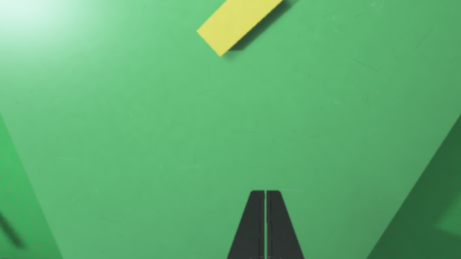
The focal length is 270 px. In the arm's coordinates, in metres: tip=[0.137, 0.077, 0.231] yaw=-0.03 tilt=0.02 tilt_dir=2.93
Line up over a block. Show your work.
Block: pixel (241, 12)
Spot straight below the gripper: (268, 45)
Gap right in the image: about -0.031 m
Gap up in the image: about 0.043 m
Image right, in the arm's axes = (cos(yaw), sin(yaw)) = (cos(-0.03), sin(-0.03)) = (1.000, -0.030)
Image up, in the arm's axes = (-sin(yaw), cos(yaw)) = (0.030, 1.000)
Move = gap right * image right + gap up * image up = -0.031 * (1.000, -0.030) + 0.043 * (0.030, 1.000) = (-0.030, 0.044) m
Target = tip + move = (0.137, 0.077) + (-0.030, 0.044) = (0.107, 0.121) m
Distance to move = sqrt((-0.030)^2 + 0.044^2) = 0.053 m
Lined up already (within 0.02 m)? 0.053 >= 0.02, so no
